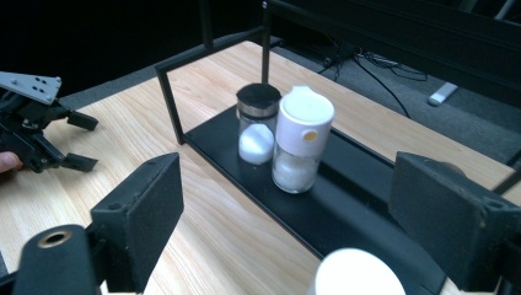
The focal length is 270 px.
How much does the white-lidded jar located at (x=306, y=110) measure along its longest side? (in centimeters)
Answer:
13.4
What width must the gripper clear to close on the white-lidded jar located at (x=306, y=110)? (in centimeters)
Answer:
5.8
Estimate how far from the lens the white-lidded jar located at (x=306, y=110) is. (in centimeters)
Answer:
28.4
